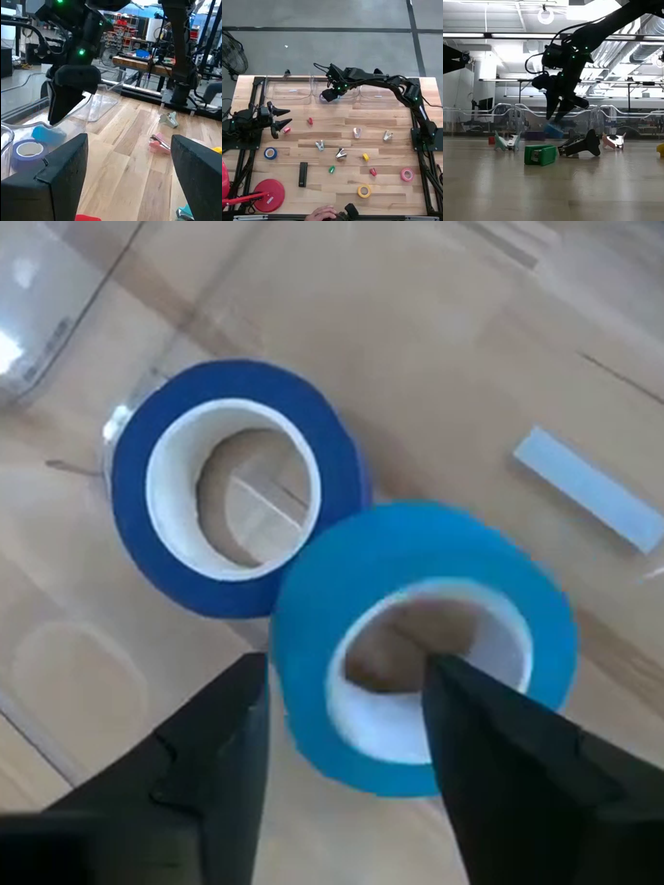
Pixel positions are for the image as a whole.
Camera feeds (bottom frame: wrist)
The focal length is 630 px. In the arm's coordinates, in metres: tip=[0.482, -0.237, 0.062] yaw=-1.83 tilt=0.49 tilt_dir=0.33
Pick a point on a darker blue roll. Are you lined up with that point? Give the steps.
Darker blue roll: at (230, 486)
Spot straight below the gripper: (396, 652)
Gap right in the image: about -0.046 m
Gap up in the image: about 0.046 m
Image right, in the arm's axes = (cos(yaw), sin(yaw)) = (cos(-1.83), sin(-1.83)) = (-0.256, -0.967)
Image up, in the arm's axes = (-sin(yaw), cos(yaw)) = (0.967, -0.256)
Move = gap right * image right + gap up * image up = -0.046 * (-0.256, -0.967) + 0.046 * (0.967, -0.256) = (0.056, 0.033) m
Goal = tip + move = (0.482, -0.237) + (0.056, 0.033) = (0.538, -0.204) m
Distance to move = sqrt(0.056^2 + 0.033^2) = 0.065 m
Lined up (within 0.02 m)? 0.065 >= 0.02, so no
